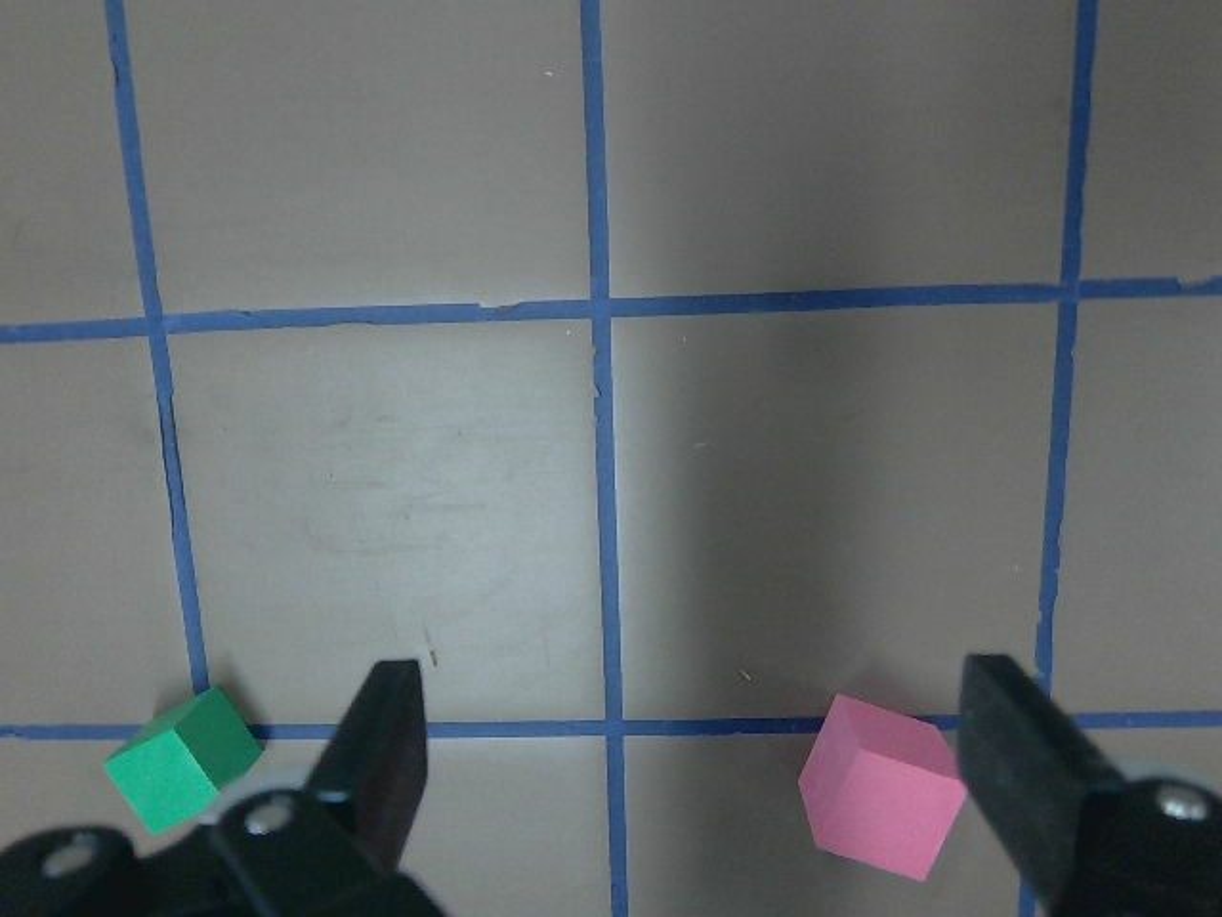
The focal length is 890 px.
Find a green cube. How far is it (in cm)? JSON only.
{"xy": [172, 768], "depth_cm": 46.9}
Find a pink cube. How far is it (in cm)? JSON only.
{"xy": [881, 784], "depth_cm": 44.4}
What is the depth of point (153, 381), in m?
0.482
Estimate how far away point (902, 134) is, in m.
0.444
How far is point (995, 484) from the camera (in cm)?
47.5
